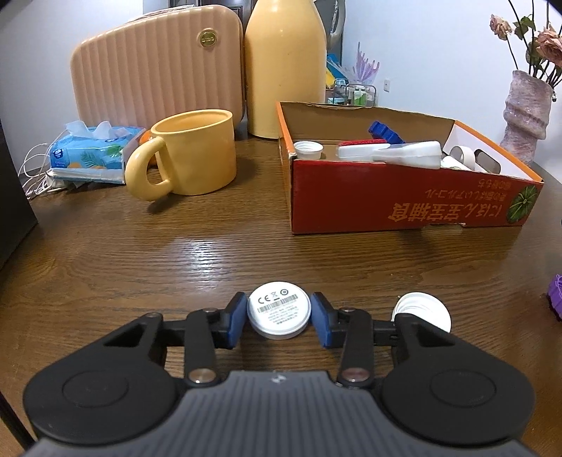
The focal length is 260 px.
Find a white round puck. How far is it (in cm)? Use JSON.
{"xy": [279, 309], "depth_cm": 15.2}
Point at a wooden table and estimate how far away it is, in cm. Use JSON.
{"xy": [175, 253], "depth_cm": 21.1}
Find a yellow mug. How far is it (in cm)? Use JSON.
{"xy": [189, 158], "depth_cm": 25.1}
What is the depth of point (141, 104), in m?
0.34
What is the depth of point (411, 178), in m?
0.19
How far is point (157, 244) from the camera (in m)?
0.22
